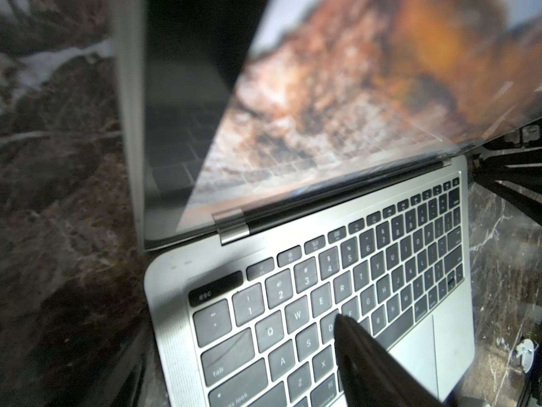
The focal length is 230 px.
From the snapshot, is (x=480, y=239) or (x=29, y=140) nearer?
(x=29, y=140)

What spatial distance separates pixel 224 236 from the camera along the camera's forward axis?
10.4 centimetres

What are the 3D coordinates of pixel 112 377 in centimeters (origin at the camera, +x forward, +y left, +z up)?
(6.2, 4.6, -4.7)

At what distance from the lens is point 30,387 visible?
7.1cm

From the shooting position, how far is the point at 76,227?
0.249 feet

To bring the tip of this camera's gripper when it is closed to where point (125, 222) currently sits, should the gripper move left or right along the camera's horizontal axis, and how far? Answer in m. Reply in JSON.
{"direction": "left", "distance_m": 0.047}

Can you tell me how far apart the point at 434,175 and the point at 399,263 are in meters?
0.08

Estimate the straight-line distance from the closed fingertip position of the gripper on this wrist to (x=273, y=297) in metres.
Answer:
0.03

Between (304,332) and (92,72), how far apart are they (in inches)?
6.10

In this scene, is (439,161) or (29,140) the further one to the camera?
(439,161)

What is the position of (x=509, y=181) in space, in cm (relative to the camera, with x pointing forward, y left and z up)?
(27.6, -25.2, 2.3)

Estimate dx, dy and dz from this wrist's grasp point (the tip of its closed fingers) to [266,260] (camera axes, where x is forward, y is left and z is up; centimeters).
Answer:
(2.2, -0.8, 2.1)

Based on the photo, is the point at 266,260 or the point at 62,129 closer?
the point at 62,129

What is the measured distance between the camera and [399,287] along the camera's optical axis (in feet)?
0.63

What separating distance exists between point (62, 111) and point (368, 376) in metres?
0.13

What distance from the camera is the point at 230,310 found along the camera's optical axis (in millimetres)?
108

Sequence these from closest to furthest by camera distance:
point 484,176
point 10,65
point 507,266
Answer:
point 10,65, point 484,176, point 507,266

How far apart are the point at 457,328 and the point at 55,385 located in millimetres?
328

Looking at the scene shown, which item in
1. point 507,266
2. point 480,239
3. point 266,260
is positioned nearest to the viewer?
point 266,260

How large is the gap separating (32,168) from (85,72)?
3.7cm

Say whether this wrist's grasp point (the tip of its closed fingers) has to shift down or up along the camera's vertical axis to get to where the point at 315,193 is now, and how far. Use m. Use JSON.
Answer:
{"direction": "up", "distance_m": 0.054}

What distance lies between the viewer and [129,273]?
87mm

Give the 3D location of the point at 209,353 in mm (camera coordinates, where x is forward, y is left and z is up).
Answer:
(104, 29, -64)

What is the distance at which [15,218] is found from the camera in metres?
0.07

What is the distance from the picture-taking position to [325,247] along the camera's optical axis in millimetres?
143

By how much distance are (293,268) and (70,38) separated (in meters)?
0.13

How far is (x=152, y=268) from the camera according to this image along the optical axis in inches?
3.45
